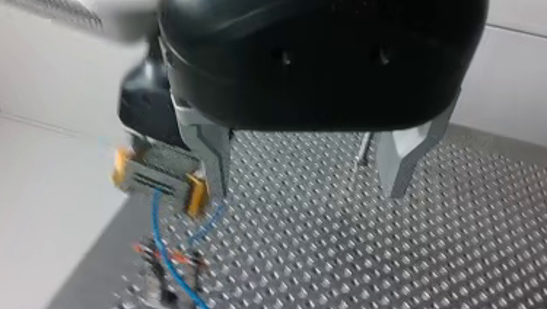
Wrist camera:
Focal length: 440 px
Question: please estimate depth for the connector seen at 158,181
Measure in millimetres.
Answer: Roughly 278 millimetres

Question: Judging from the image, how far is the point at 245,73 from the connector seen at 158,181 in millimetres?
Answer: Roughly 207 millimetres

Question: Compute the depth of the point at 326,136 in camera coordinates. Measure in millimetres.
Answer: Roughly 646 millimetres

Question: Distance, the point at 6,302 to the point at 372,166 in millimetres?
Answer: Roughly 1035 millimetres

